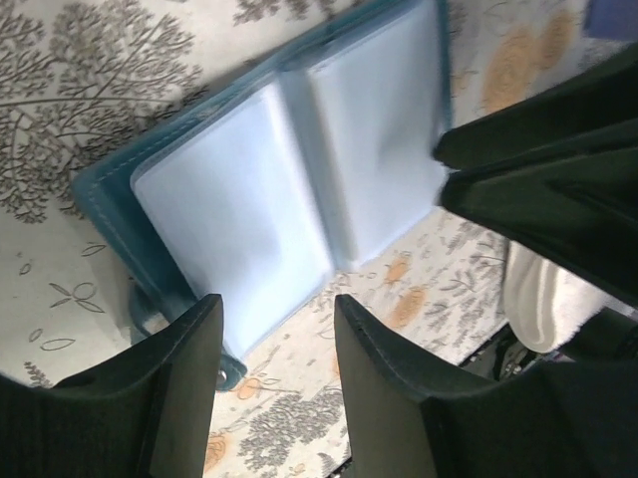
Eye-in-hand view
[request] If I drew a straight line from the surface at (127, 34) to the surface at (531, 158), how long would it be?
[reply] 0.130 meters.
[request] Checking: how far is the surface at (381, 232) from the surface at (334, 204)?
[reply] 0.033 meters.
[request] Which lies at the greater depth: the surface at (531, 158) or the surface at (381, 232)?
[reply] The surface at (381, 232).
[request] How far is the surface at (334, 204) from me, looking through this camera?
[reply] 0.173 meters.
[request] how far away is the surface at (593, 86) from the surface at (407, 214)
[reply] 0.084 meters.
